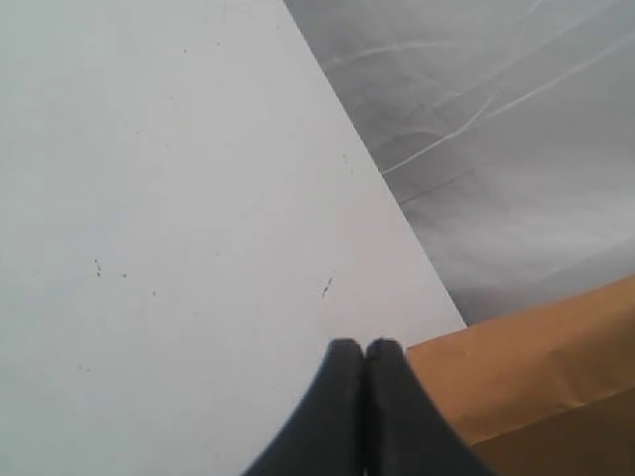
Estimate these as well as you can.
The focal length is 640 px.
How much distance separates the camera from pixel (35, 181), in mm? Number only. 308
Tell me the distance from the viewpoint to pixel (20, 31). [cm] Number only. 33.6
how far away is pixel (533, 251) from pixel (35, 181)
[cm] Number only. 67.9
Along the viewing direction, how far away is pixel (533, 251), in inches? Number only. 33.1
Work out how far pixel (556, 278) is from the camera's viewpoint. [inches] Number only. 33.3
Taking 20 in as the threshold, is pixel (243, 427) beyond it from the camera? no
